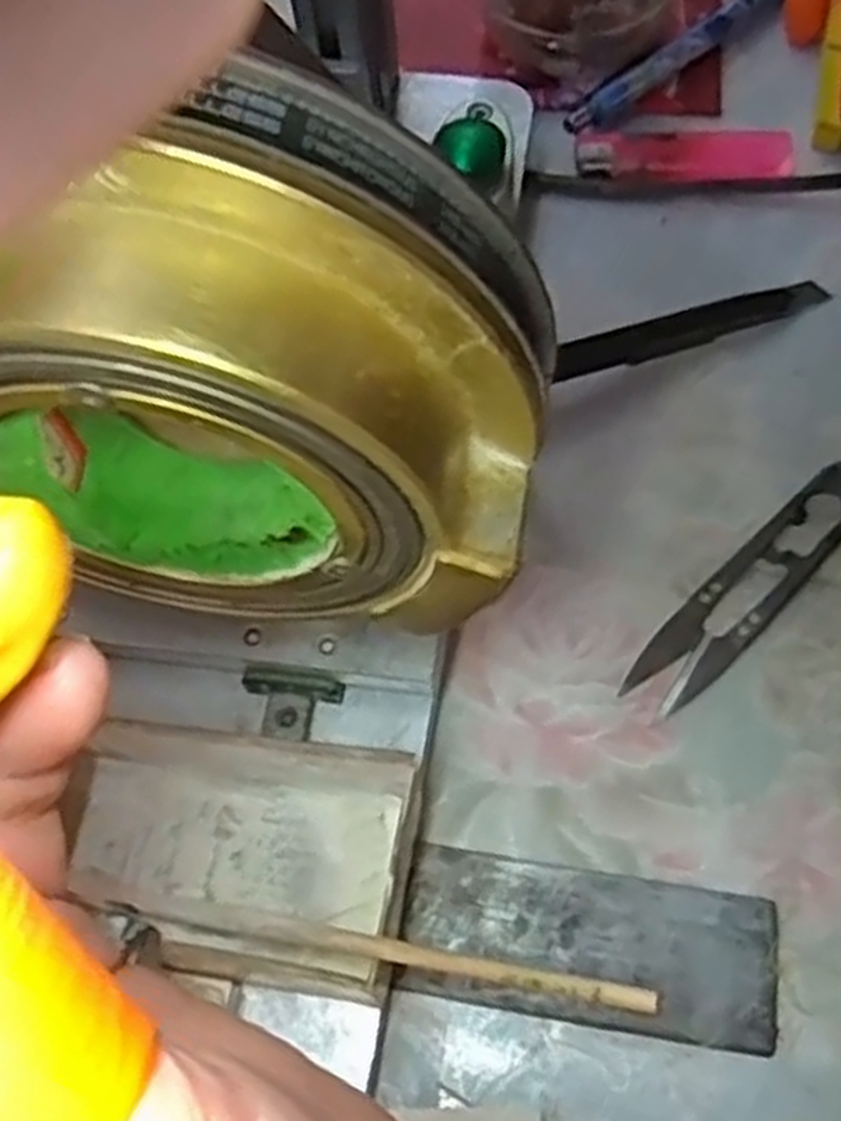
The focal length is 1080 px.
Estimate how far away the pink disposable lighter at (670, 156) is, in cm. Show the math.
Edges: (574, 157), (794, 154)
Actual size ≈ 8.1 cm
Apparent size = √((794 − 574)² + (157 − 154)²) = 220 px
Distance from the camera = focal length × actual size / apparent size = 1080 × 8.1 / 220 = 39.8 cm
